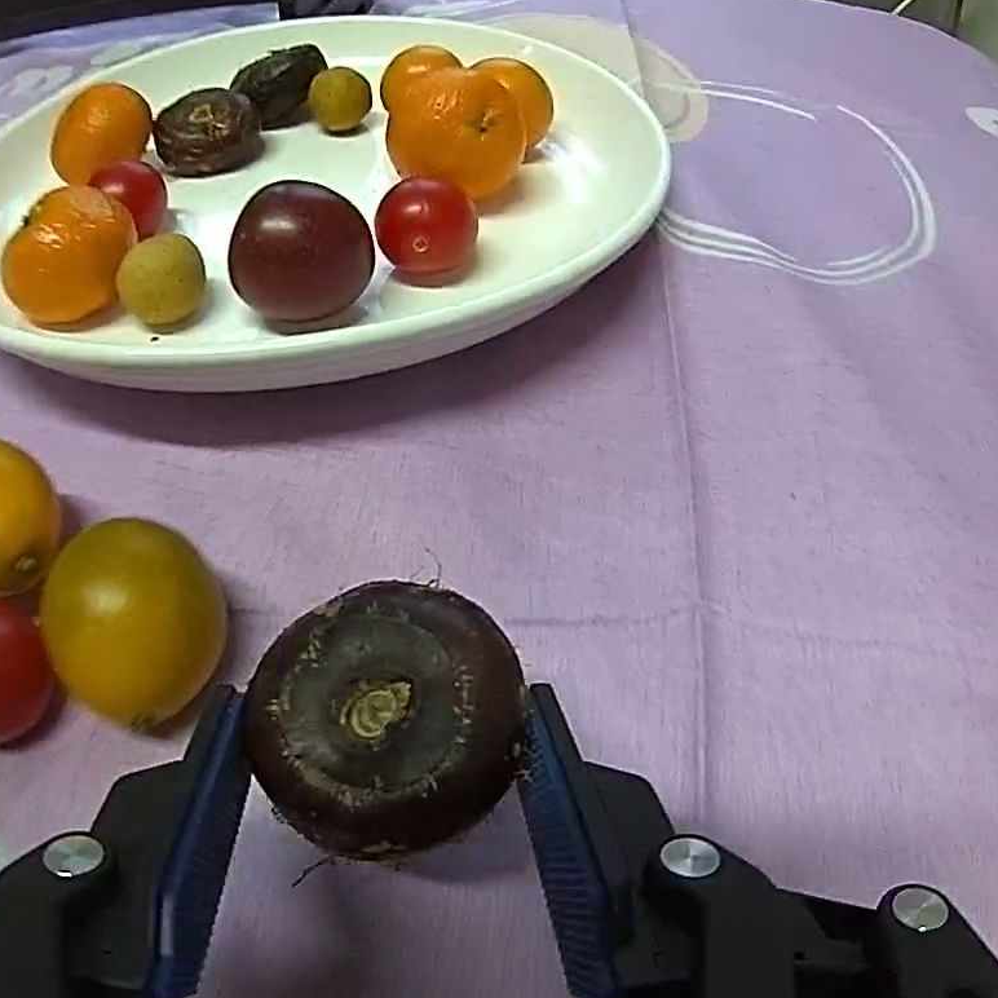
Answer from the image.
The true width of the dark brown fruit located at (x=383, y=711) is 0.04 metres.
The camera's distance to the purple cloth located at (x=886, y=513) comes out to 0.17 metres.
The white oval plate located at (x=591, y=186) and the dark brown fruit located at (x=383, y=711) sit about 0.20 metres from each other.
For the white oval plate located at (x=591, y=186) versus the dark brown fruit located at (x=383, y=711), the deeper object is the white oval plate.
